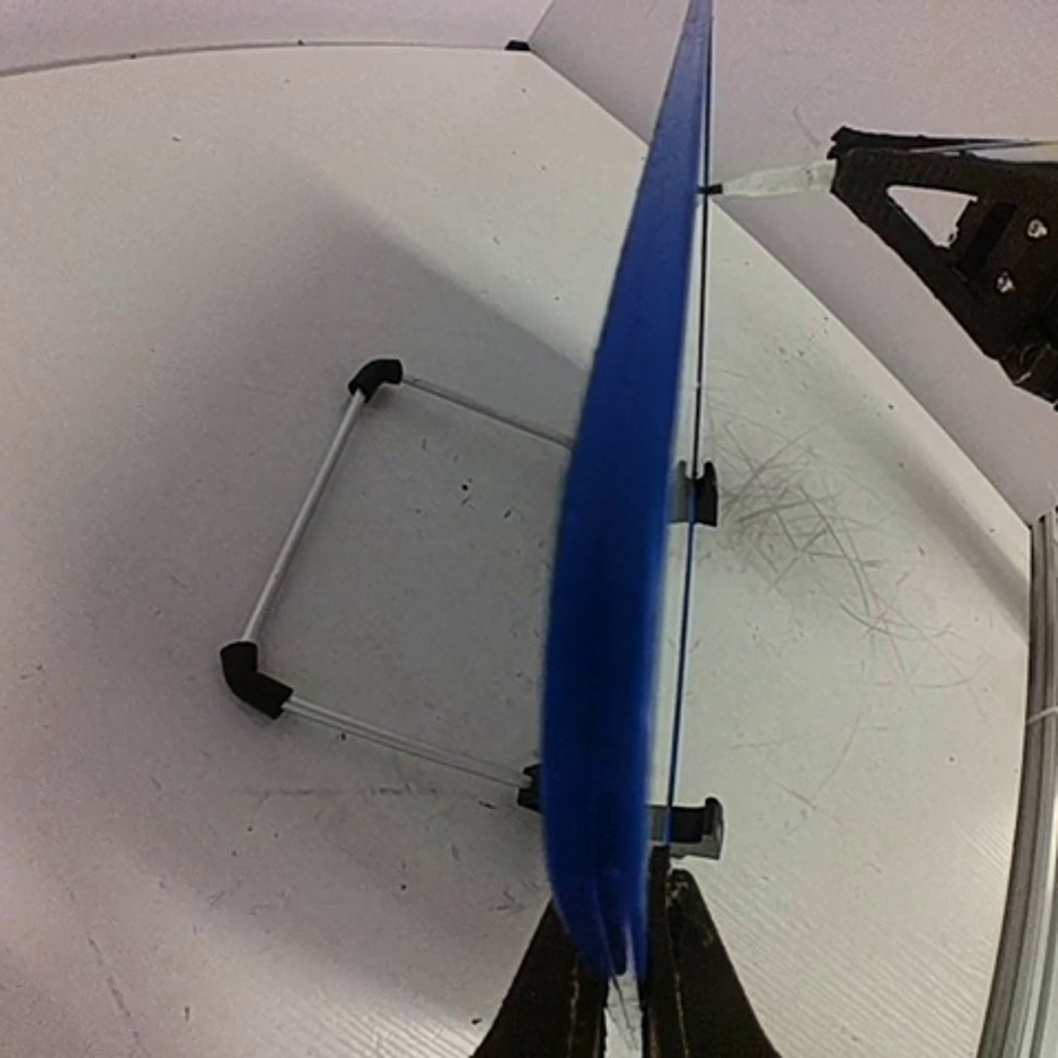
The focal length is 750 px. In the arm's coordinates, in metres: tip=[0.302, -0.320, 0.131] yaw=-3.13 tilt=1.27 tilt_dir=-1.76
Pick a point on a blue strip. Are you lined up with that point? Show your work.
Blue strip: pixel (609, 574)
Going straight down, the gripper lands at: (382, 977)
Gap right in the image ≈ -0.037 m (measured parallel to the ground, though from here the point appears right of the landing spot)
Gap up in the image ≈ 0.003 m
Image right, in the arm's axes = (cos(yaw), sin(yaw)) = (cos(-3.13), sin(-3.13)) = (-1.000, -0.012)
Image up, in the arm's axes = (-sin(yaw), cos(yaw)) = (0.012, -1.000)
Move = gap right × image right + gap up × image up = -0.037 × (-1.000, -0.012) + 0.003 × (0.012, -1.000) = (0.037, -0.003) m
Goal = tip + move = (0.302, -0.320) + (0.037, -0.003) = (0.339, -0.323) m
Distance to move = √(0.037² + (-0.003)²) = 0.037 m
Lined up (within 0.02 m)? 0.037 ≥ 0.02, so no
